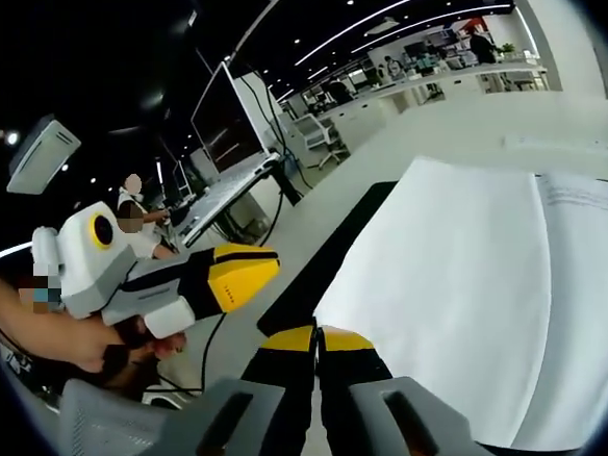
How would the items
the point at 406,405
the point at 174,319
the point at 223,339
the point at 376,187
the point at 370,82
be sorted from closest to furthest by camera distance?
the point at 406,405
the point at 174,319
the point at 223,339
the point at 376,187
the point at 370,82

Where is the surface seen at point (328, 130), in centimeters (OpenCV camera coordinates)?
(34.4, -140.8, 294.0)

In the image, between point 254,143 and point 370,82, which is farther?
point 370,82

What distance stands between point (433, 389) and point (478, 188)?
9.74 inches

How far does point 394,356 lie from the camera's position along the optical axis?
140mm

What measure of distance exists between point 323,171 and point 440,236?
3.113 m

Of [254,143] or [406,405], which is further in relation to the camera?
[254,143]

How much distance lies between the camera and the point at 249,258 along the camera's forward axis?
15.3cm

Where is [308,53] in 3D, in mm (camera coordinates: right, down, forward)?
(66, -4185, 4041)

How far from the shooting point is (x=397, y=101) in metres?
2.332

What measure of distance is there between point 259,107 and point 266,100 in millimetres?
259

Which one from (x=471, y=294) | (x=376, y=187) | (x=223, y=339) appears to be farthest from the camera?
(x=376, y=187)

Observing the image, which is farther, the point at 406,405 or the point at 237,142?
the point at 237,142

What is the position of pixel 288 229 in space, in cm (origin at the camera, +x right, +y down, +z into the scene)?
(-3.0, 0.3, 44.2)

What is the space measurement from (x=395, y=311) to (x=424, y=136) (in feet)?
1.580

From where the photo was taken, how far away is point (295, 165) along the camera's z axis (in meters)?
3.692

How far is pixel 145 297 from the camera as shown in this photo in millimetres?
112

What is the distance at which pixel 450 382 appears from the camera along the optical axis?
0.093m

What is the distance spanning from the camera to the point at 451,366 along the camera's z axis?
10.2cm

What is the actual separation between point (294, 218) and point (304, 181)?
286.3cm

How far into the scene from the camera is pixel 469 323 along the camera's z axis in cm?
11.7

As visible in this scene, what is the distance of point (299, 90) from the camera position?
464.2cm

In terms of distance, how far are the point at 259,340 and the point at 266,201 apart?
1738 millimetres
